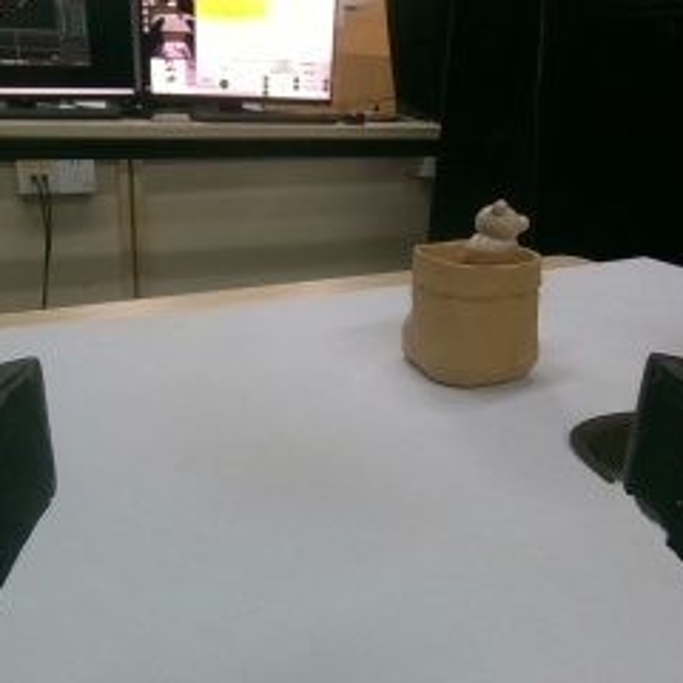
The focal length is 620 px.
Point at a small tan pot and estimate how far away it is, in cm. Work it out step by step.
Location: (473, 311)
Edges: (412, 312), (537, 318)
Size in pixels = √((537 − 412)² + (318 − 312)²) = 125 px
True size ≈ 7.6 cm
Depth = focal length × true size / size in pixels = 620 × 7.6 / 125 = 37.7 cm
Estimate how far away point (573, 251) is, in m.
1.344
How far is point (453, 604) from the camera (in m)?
0.224
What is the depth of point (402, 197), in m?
1.794
